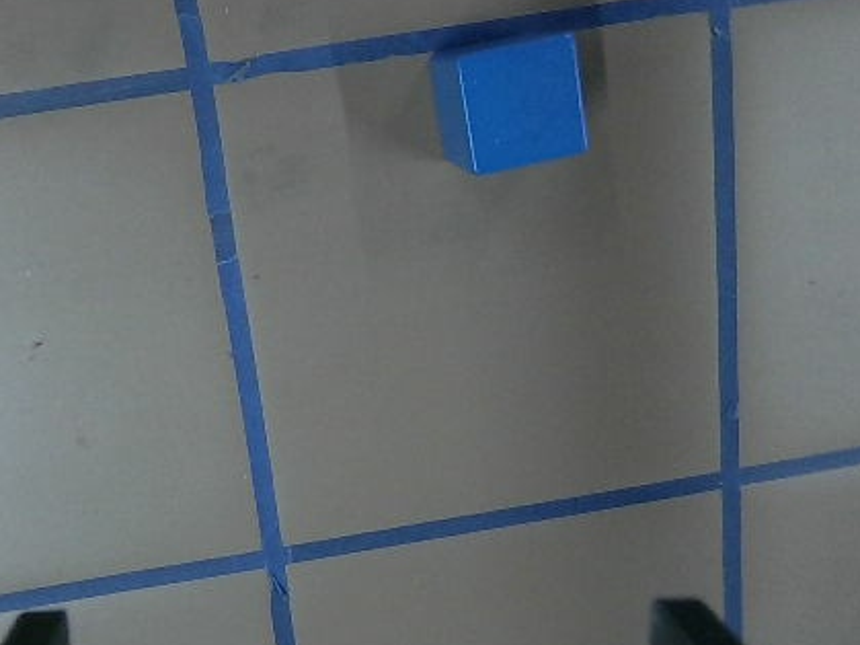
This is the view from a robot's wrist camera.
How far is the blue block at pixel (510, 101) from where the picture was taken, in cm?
around 38.2 centimeters
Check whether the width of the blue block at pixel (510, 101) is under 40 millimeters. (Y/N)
N
